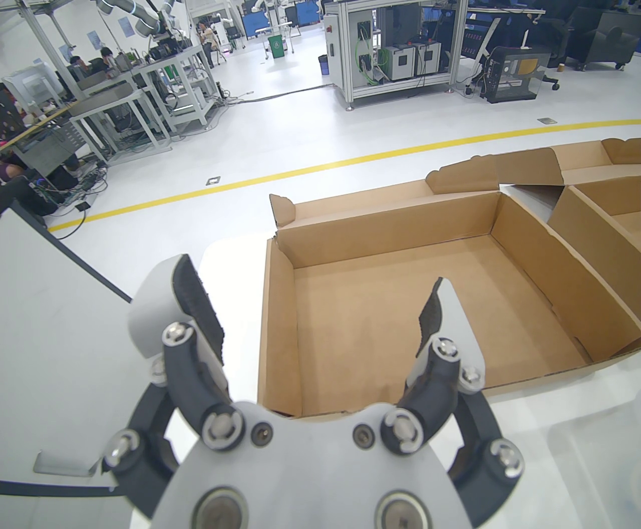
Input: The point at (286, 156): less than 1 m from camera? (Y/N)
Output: N.
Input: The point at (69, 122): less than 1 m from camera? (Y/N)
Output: N.
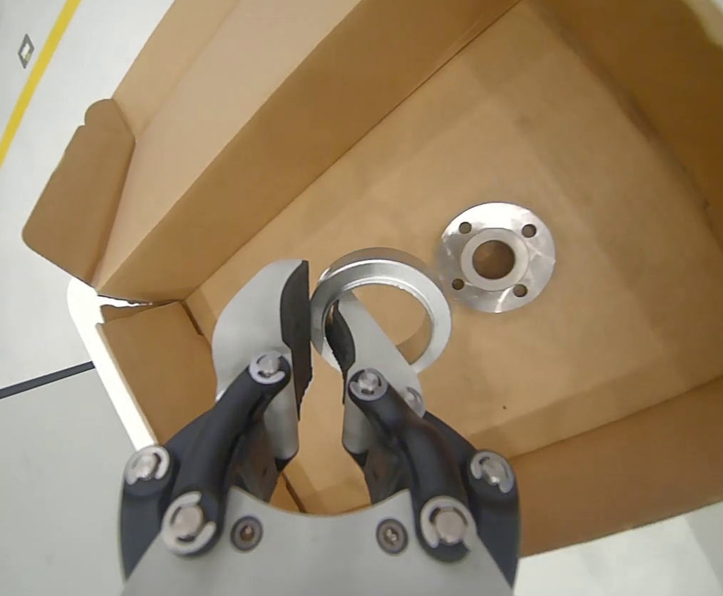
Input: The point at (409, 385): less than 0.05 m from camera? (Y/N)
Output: N.
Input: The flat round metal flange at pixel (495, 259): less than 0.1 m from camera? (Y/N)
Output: N.
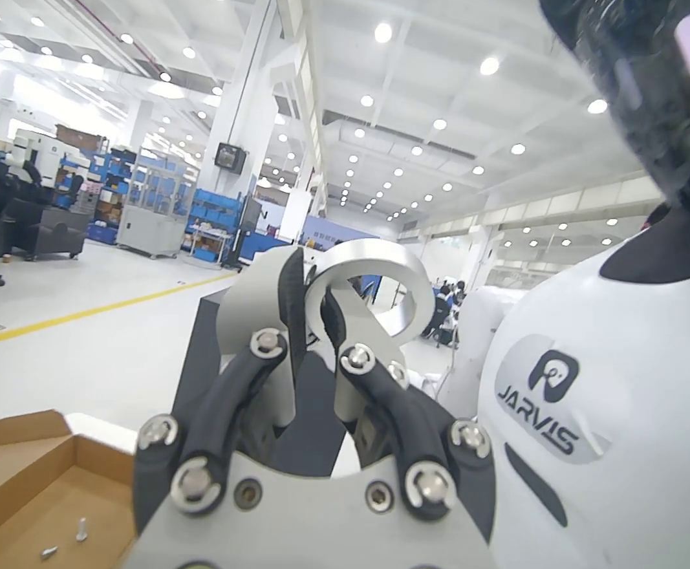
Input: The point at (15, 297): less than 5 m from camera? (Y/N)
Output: Y.
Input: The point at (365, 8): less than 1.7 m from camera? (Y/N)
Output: N.
